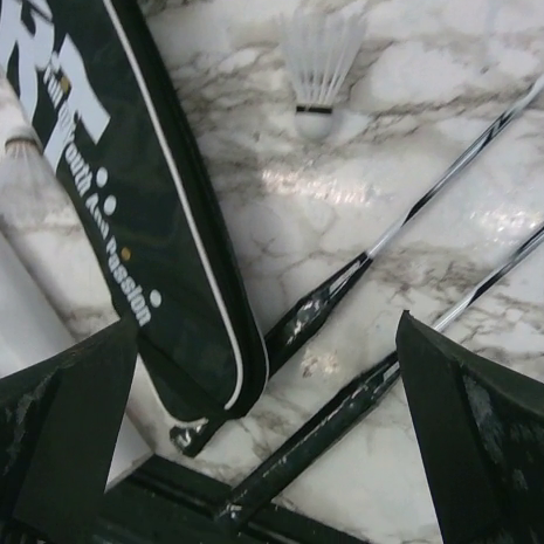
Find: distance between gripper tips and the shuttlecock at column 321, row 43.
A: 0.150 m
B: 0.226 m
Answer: B
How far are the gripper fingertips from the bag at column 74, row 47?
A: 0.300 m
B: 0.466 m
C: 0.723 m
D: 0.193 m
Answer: A
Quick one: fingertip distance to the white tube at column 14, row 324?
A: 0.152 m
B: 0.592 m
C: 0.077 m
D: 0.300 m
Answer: D
